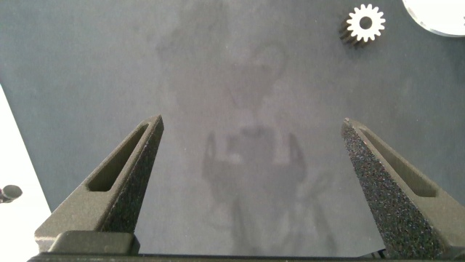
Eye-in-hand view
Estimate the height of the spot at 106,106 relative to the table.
Its height is 0.0 cm.
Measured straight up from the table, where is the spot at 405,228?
Its height is 22.8 cm.
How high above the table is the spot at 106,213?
It's 24.1 cm up.
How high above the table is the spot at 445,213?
It's 23.4 cm up.
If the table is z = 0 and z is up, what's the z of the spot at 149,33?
Its height is 0.0 cm.
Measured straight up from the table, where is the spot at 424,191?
Its height is 22.2 cm.
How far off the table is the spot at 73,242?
It's 25.1 cm up.
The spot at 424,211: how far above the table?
Its height is 23.4 cm.
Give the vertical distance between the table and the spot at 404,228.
Its height is 22.7 cm.
